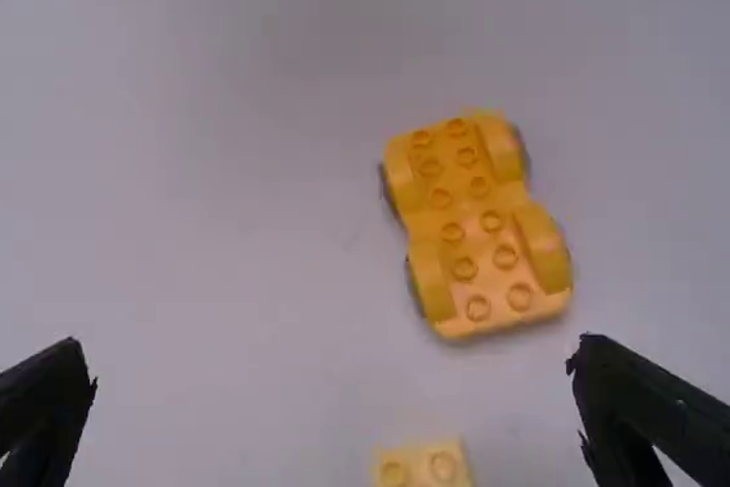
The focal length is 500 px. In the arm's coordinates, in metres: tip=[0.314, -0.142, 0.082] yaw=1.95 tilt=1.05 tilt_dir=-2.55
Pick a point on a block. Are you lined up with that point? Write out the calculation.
Block: pixel (423, 468)
Where the gripper would land if it went straight down: (446, 428)
Offset right in the image ≈ -0.006 m
Offset up in the image ≈ -0.014 m
Image right, in the arm's axes = (cos(yaw), sin(yaw)) = (cos(1.95), sin(1.95)) = (-0.370, 0.929)
Image up, in the arm's axes = (-sin(yaw), cos(yaw)) = (-0.929, -0.370)
Move = offset right × image right + offset up × image up = -0.006 × (-0.370, 0.929) + (-0.014) × (-0.929, -0.370) = (0.015, 0.000) m
Target = tip + move = (0.314, -0.142) + (0.015, 0.000) = (0.329, -0.142) m
Distance to move = √(0.015² + 0.000²) = 0.015 m
Lined up (within 0.02 m)? 0.015 < 0.02, so yes
